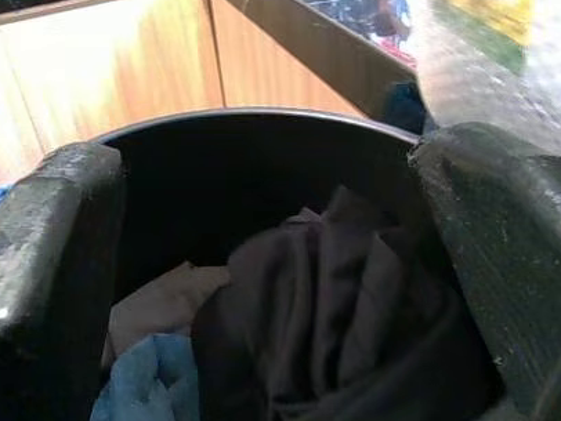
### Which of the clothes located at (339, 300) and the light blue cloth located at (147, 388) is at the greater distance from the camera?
The light blue cloth, I'd say.

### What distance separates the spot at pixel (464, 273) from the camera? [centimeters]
Roughly 9 centimeters from the viewpoint.

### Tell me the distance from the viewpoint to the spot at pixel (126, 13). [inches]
The spot at pixel (126, 13) sits about 48 inches away.

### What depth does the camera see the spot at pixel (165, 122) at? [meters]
The spot at pixel (165, 122) sits about 0.38 meters away.

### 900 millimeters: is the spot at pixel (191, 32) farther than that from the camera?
yes

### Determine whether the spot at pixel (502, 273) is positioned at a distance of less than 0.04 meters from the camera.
no

